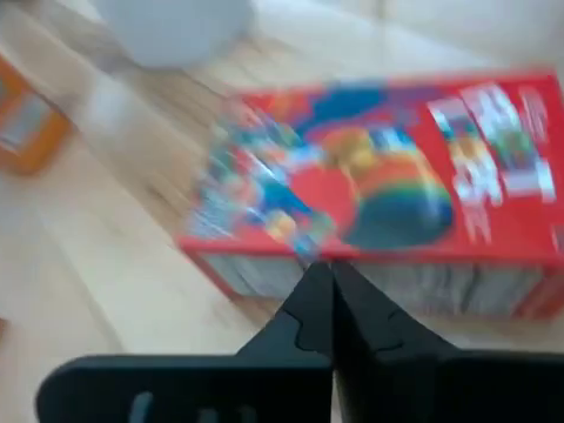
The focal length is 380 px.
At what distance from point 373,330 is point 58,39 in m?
0.353

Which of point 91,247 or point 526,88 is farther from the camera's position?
point 91,247

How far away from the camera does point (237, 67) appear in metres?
0.224

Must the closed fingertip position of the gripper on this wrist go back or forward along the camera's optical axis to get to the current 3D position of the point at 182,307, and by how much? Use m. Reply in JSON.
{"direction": "forward", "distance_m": 0.040}

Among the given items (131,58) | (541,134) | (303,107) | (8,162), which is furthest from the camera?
(131,58)

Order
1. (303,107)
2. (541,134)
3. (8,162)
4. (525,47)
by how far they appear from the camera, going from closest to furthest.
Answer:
(541,134) < (303,107) < (525,47) < (8,162)

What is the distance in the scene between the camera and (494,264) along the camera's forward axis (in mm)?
94

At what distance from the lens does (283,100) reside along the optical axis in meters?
0.143

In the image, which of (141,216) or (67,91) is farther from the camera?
(67,91)

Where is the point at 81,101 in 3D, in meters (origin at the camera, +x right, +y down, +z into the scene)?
(-0.131, -0.072, 0.248)

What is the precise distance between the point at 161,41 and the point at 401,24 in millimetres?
143

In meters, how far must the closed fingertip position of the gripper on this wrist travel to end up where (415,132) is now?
0.054

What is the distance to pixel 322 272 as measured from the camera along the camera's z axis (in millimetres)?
95

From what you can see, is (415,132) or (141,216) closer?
(415,132)

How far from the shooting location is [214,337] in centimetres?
13.9

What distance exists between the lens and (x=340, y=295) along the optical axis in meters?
0.081

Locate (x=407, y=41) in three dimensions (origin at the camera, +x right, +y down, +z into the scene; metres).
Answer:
(0.066, -0.089, 0.198)

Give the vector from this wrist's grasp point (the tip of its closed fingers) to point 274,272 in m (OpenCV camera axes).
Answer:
(-0.014, 0.000, 0.012)

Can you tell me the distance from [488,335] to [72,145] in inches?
9.11

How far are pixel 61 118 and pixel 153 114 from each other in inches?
2.42

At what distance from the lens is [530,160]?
10.4cm

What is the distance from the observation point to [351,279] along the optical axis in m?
0.090

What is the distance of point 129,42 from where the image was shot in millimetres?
241

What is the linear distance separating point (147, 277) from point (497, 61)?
18.5 centimetres

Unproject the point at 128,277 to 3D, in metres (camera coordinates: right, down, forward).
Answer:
(-0.066, 0.029, 0.163)

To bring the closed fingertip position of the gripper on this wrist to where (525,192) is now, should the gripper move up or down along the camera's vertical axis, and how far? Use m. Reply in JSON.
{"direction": "up", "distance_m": 0.024}
